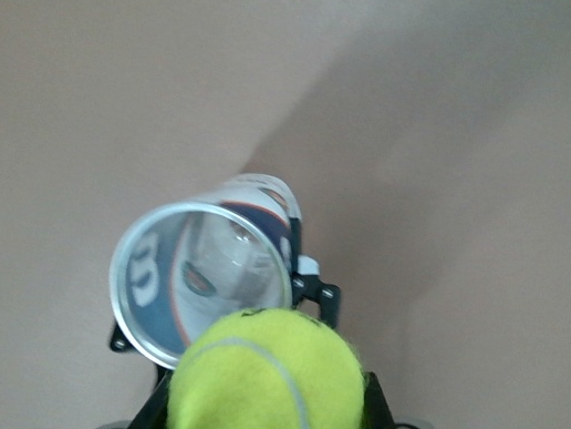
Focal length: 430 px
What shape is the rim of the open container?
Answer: Round, like a circle
How far is the tennis ball at <268, 405> from me, looking through this camera (cm)? A rough figure will do. Digits only.
Answer: 11
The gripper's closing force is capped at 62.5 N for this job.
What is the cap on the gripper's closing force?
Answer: 62.5 N
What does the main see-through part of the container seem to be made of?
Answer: Clear plastic
How far away from the viewer does point <194, 41> sit (cm)? A rough figure will do. Digits only.
Answer: 35
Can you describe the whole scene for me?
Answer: A bright yellow-green ball is close to the camera at the bottom of the view, with black gripper parts around it. Just beyond it is an open, empty-looking clear container with a blue and white label. The background is a plain beige-grey surface with a soft shadow across it.
Give me the depth of point <211, 29>. Use cm. A rough figure will do. Digits only.
Answer: 35
Say which is nearer to the lens: point <567, 288> or point <284, 351>.
Answer: point <284, 351>
